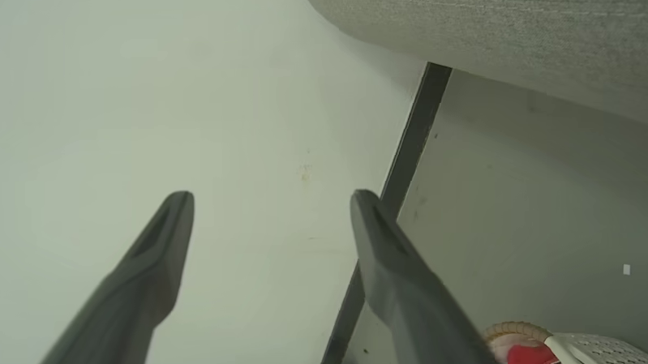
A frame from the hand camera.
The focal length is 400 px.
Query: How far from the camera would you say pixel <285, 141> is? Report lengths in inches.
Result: Measured from the camera, pixel <285, 141> is 22.2 inches away.
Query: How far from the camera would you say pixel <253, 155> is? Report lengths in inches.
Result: Measured from the camera, pixel <253, 155> is 21.7 inches away.
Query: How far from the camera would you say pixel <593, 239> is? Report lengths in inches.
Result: Measured from the camera, pixel <593, 239> is 17.2 inches away.
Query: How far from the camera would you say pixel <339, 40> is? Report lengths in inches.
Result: Measured from the camera, pixel <339, 40> is 21.0 inches away.
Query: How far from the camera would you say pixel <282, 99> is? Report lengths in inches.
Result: Measured from the camera, pixel <282, 99> is 21.2 inches away.
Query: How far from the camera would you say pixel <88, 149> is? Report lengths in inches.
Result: Measured from the camera, pixel <88, 149> is 17.8 inches away.
